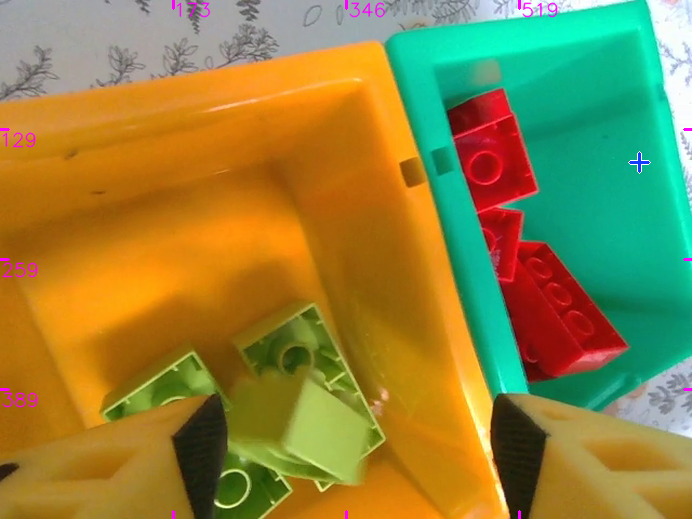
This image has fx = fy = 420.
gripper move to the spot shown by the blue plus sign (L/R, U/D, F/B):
right by 4.6 inches, then up by 1.3 inches, then forward by 4.1 inches
